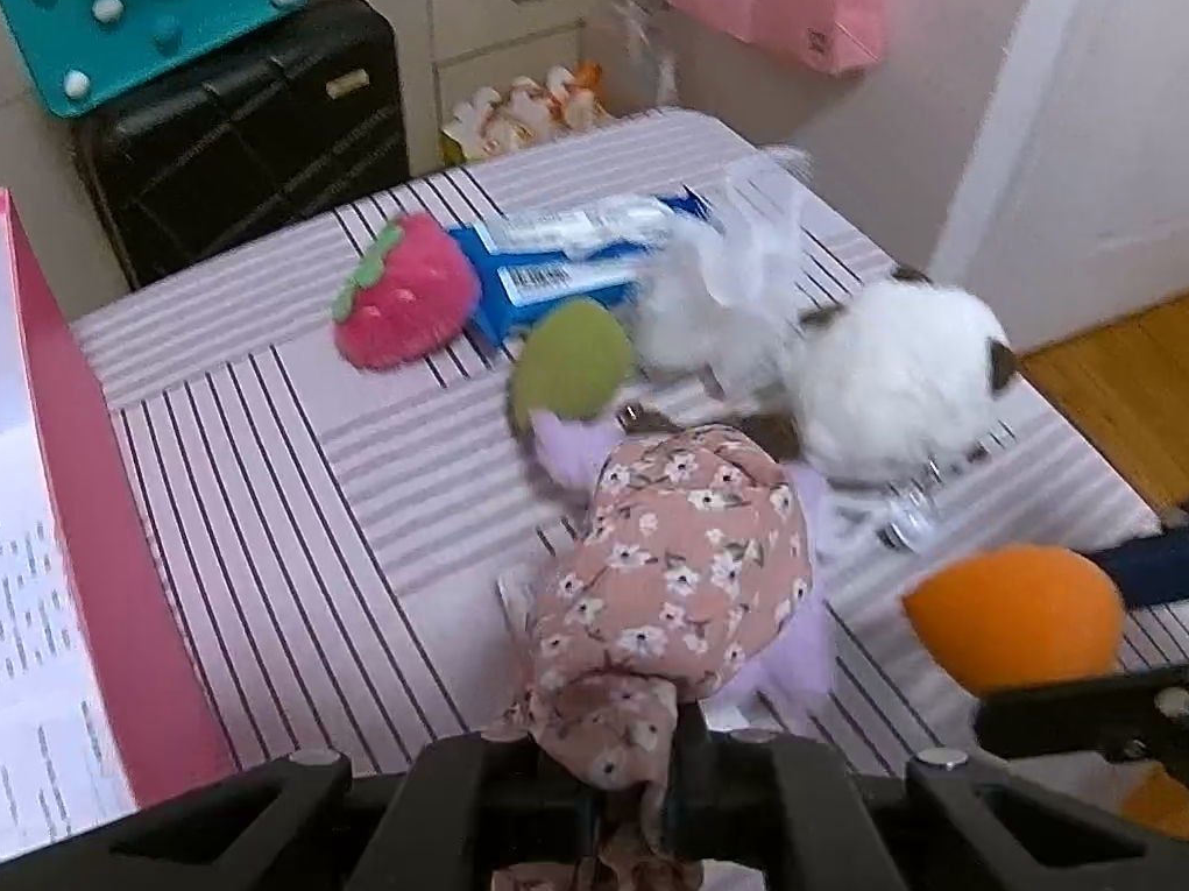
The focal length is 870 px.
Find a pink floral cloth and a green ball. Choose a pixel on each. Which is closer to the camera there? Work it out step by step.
Pink floral cloth: pixel (692, 565), depth: about 13.2 cm
Green ball: pixel (575, 354), depth: about 31.7 cm
Depths: 13.2 < 31.7
Closer to the camera: pink floral cloth
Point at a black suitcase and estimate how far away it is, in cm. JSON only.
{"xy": [284, 124], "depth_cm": 79.2}
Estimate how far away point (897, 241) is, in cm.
101.6
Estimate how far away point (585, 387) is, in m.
0.323
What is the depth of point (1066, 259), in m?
1.119
